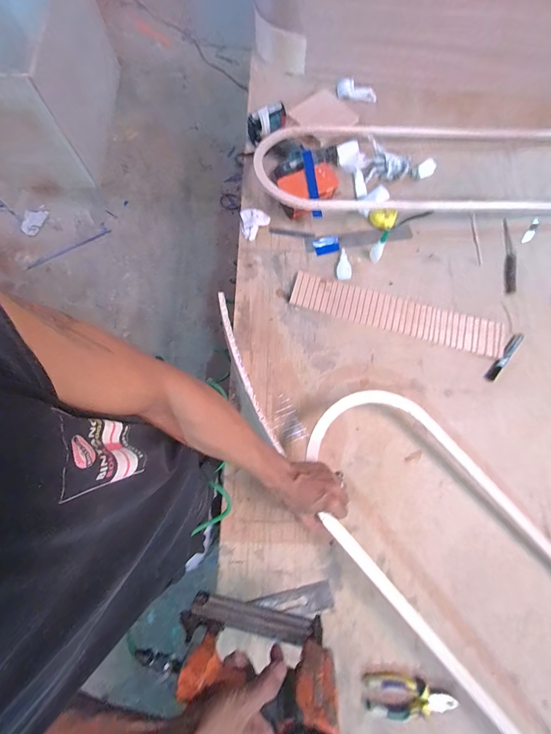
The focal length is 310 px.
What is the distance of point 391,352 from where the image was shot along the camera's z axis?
2.370 feet

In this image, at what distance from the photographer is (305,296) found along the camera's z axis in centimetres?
75.4

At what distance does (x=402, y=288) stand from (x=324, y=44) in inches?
29.49

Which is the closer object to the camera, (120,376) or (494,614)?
(120,376)

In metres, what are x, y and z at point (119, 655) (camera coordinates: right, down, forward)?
(-0.202, 0.372, 0.400)

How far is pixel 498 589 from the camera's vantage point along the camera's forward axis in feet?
1.944

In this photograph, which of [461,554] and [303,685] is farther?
[461,554]

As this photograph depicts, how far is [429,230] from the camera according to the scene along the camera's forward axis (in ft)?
2.691

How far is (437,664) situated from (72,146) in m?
2.342

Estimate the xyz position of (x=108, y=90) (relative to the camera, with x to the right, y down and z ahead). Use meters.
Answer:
(-0.947, -1.568, 1.759)

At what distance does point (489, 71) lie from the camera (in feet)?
2.855

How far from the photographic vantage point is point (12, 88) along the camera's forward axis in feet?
4.583

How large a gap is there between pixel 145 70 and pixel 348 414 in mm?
2625

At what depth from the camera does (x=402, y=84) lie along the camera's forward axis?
93.0cm

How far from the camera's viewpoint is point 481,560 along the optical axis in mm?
609

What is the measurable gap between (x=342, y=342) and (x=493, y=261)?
444mm

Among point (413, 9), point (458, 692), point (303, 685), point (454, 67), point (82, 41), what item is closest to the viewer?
point (303, 685)

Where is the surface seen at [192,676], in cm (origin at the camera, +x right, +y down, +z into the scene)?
(-9.9, 37.0, 37.0)

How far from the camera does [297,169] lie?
2.607 ft

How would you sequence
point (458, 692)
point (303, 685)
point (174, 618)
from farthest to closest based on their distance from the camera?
point (458, 692)
point (174, 618)
point (303, 685)

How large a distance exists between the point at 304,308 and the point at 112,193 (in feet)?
5.106

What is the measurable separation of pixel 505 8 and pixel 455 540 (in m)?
1.260

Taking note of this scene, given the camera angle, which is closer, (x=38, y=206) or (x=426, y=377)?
(x=426, y=377)
